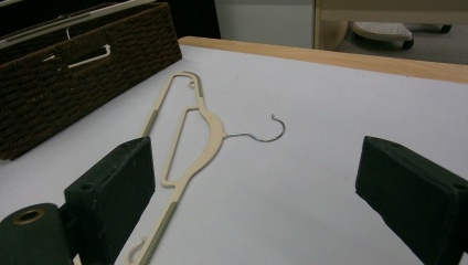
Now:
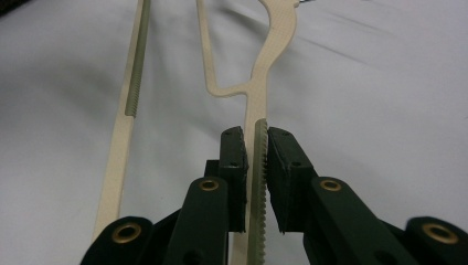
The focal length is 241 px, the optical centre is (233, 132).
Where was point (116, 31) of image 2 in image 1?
[127, 137]
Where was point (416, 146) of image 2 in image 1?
[308, 200]
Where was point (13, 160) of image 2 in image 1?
hidden
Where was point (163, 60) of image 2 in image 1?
[154, 154]
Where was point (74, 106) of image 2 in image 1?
hidden
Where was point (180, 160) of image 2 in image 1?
[155, 219]
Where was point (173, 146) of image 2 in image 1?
[152, 209]
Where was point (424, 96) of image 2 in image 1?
[319, 166]
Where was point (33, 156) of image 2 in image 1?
hidden
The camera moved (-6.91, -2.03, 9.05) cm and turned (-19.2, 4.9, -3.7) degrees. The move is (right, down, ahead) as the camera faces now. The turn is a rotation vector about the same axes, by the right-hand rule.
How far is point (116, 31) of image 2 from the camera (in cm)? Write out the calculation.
In image 1: (127, 137)
Lens distortion: small
Without the rotation = (127, 137) rotated by (19.2, -4.9, 3.7) degrees = (97, 43)
Shift in x = 97 - 116 = -19 px
Pixels from centre = 97 - 233 = -136 px
Depth = (focal length * move right - pixels from centre * move ahead) / shift = (241 * (-6.91) - (-136) * 9.05) / (-19) = (-1665.31 - (-1230.8)) / (-19) = -434.51 / (-19) = 22.9 cm
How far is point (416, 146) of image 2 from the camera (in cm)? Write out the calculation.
In image 1: (308, 200)
Lens distortion: small
Without the rotation = (308, 200) rotated by (19.2, -4.9, 3.7) degrees = (282, 121)
Shift in x = 282 - 416 = -134 px
Pixels from centre = 282 - 233 = 49 px
Depth = (focal length * move right - pixels from centre * move ahead) / shift = (241 * (-6.91) - 49 * 9.05) / (-134) = (-1665.31 - 443.45) / (-134) = -2108.76 / (-134) = 15.7 cm
